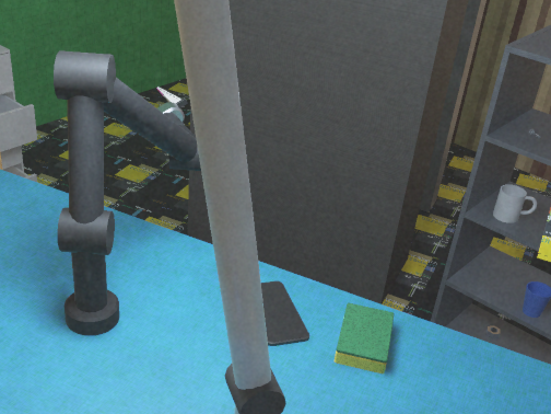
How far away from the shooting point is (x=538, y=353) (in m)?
2.312

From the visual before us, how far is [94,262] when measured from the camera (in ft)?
3.363

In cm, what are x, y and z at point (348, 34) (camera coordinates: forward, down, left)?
(207.1, -48.3, -20.3)

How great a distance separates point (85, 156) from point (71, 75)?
109 millimetres

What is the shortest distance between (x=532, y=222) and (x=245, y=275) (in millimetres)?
1516

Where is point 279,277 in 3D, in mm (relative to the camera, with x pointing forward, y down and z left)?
(1243, 121, -6)

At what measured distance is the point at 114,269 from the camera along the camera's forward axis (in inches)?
47.99

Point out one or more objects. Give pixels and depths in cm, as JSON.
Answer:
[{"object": "phone", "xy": [281, 315], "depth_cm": 114.5}, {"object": "sponge", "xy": [364, 338], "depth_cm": 108.7}]

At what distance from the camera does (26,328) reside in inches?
42.41

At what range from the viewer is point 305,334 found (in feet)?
3.652

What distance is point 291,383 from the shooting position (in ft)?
3.389

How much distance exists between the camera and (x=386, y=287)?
96.32 inches

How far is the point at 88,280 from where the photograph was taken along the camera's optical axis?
103.8 cm

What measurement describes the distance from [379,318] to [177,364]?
322 mm
